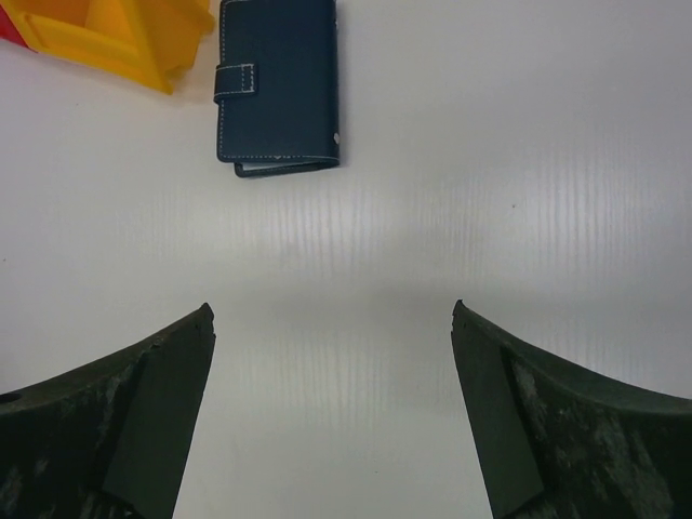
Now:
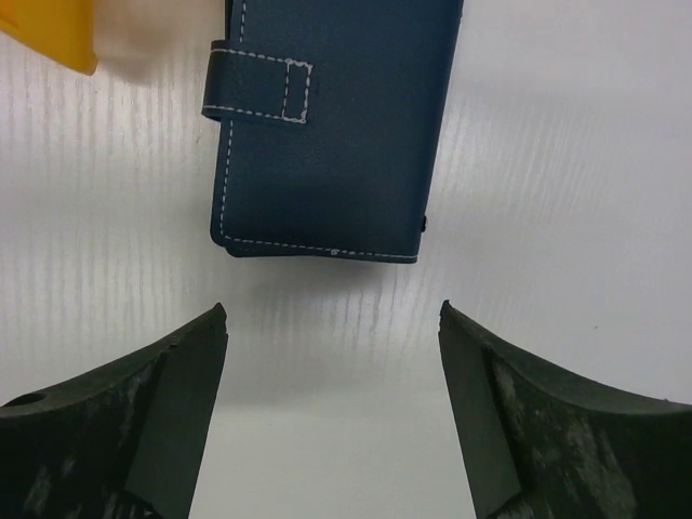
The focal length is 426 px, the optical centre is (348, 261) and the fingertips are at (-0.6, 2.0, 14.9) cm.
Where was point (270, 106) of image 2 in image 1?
[237, 87]
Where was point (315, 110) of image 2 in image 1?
[258, 84]
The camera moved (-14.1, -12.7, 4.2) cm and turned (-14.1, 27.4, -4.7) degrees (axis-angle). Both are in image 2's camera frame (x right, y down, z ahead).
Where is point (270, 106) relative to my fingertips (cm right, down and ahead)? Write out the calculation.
Match in image 1: (237, 87)
Lens distortion: small
With the camera's turn undone = (237, 87) rotated by (14.1, -27.4, 4.7) degrees = (-59, -167)
Disparity in x = -59 - 270 = -329 px
Pixels from centre = -59 - 348 = -407 px
Depth = (focal length × move right - pixels from centre × move ahead) / disparity = (426 × (-14.1) - (-407) × 4.2) / (-329) = (-6006.6 - (-1709.4)) / (-329) = -4297.2 / (-329) = 13.1 cm
Right of the camera = (x - centre x) × depth / focal length = (270 - 348) × 13.1 / 426 = -2.4 cm
Down from the camera = (y - centre y) × depth / focal length = (106 - 261) × 13.1 / 426 = -4.8 cm
From the fingertips = (right, down, depth) - fingertips = (-2.4, -4.8, 13.1) - (-0.6, 2.0, 14.9) = (-1.8, -6.8, -1.8) cm
Between the fingers? no
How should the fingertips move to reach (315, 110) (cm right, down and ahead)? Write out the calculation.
Match in image 1: (258, 84)
Lens distortion: small
With the camera's turn undone = (258, 84) rotated by (14.1, -27.4, 4.7) degrees = (-17, -157)
Disparity in x = -17 - 315 = -332 px
Pixels from centre = -17 - 348 = -365 px
Depth = (focal length × move right - pixels from centre × move ahead) / disparity = (426 × (-14.1) - (-365) × 4.2) / (-332) = (-6006.6 - (-1533)) / (-332) = -4473.6 / (-332) = 13.5 cm
Right of the camera = (x - centre x) × depth / focal length = (315 - 348) × 13.5 / 426 = -1.0 cm
Down from the camera = (y - centre y) × depth / focal length = (110 - 261) × 13.5 / 426 = -4.8 cm
From the fingertips = (right, down, depth) - fingertips = (-1.0, -4.8, 13.5) - (-0.6, 2.0, 14.9) = (-0.4, -6.8, -1.4) cm
Between the fingers? no
